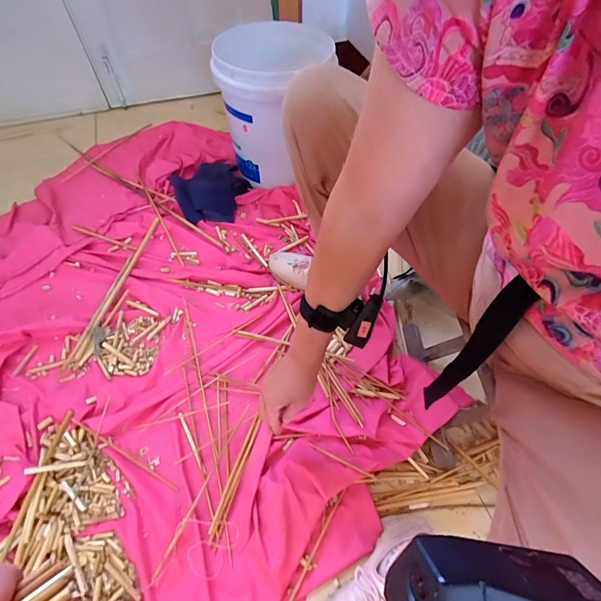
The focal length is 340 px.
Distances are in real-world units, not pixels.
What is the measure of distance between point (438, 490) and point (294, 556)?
258 mm

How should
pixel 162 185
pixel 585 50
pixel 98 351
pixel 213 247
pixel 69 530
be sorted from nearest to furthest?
1. pixel 585 50
2. pixel 69 530
3. pixel 98 351
4. pixel 213 247
5. pixel 162 185

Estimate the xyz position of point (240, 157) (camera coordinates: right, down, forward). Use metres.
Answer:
(-0.161, -0.382, 0.925)

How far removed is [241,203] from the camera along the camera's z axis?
0.93 m

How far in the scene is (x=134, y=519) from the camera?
0.56 m

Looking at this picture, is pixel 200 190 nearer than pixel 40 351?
No

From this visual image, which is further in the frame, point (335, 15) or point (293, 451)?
point (335, 15)

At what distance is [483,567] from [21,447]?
2.525ft

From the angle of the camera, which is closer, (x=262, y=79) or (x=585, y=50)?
(x=585, y=50)

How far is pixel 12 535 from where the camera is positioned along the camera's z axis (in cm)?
52.8

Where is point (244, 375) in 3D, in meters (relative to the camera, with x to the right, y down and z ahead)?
(-0.111, 0.149, 0.684)

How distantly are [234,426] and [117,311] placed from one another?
1.209 feet

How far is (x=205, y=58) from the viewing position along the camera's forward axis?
121.7 cm

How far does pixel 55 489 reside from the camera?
567mm

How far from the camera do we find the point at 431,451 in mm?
607

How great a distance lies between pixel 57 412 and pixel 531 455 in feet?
2.44

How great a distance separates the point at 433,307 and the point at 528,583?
73.0 centimetres

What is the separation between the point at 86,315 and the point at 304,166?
0.59 m

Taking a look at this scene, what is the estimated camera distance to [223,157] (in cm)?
101.2

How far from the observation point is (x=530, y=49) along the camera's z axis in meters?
0.17

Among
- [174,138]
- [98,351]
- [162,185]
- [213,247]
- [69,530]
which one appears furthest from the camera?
[174,138]

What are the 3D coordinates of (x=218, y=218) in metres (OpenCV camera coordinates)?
(-0.217, -0.217, 0.907)

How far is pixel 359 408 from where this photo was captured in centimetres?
63.6
